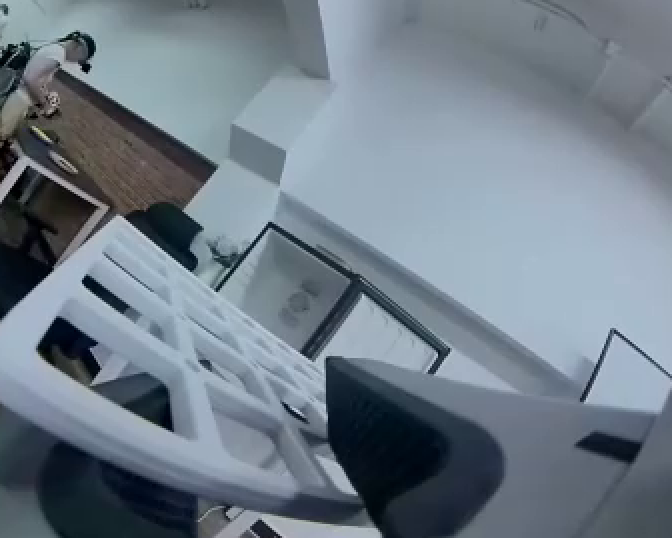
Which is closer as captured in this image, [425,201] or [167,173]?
[425,201]

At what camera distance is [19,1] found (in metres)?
1.404

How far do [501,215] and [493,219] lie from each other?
1.85 inches

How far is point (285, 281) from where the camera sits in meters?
1.187

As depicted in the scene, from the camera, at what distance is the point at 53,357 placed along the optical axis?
106.4 cm

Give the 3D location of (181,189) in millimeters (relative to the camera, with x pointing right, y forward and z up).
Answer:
(-973, 1689, 494)

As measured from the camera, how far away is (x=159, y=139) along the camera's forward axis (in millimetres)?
1814

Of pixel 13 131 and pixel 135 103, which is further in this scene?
pixel 135 103

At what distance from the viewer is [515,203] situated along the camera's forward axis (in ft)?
4.419

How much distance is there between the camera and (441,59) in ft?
5.125

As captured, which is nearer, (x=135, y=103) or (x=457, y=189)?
(x=457, y=189)

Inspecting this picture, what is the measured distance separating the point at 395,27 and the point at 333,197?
4.079 feet

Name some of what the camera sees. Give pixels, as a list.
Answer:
- shelf (175,349)

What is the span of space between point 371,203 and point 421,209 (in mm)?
226

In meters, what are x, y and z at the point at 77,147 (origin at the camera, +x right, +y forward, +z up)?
(-2.240, 1.872, 1.019)

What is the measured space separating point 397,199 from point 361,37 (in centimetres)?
91.7

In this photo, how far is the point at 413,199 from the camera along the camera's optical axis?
1375mm

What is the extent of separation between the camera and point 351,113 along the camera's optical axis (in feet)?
4.938
